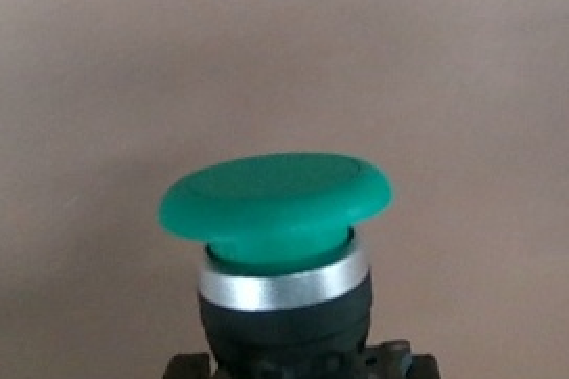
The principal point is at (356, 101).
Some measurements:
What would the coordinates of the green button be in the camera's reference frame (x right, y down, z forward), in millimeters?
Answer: (-13, 17, 126)
